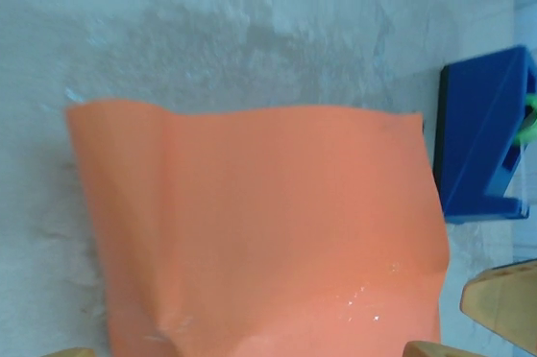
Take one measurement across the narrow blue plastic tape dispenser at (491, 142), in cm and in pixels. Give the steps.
True span ≈ 14.8 cm
Edges: (486, 219), (499, 50)
Span in the image = √((499 - 486)² + (219 - 50)²) = 169 px
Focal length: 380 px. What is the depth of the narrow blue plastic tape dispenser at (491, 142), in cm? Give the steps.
Depth = focal length × true span / span in the image = 380 × 14.8 / 169 = 33.3 cm
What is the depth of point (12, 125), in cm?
12.7
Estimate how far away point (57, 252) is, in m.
0.137
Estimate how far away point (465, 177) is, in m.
0.336
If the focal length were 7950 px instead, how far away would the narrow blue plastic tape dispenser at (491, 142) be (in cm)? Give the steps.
Depth = focal length × true span / span in the image = 7950 × 14.8 / 169 = 696.2 cm
